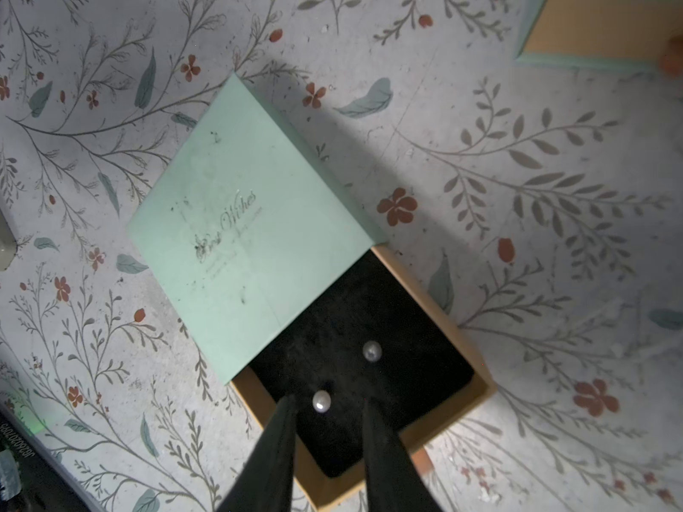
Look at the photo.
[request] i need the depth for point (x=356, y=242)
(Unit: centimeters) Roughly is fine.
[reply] About 11 centimeters.
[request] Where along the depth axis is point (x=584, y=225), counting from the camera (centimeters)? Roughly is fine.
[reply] About 12 centimeters.
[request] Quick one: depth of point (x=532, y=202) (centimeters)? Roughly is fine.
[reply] About 12 centimeters.
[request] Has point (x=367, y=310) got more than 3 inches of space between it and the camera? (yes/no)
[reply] Yes.
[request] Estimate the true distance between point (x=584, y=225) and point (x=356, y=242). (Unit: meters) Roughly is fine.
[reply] About 0.09 meters.
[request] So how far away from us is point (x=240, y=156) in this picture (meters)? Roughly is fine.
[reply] About 0.12 meters.
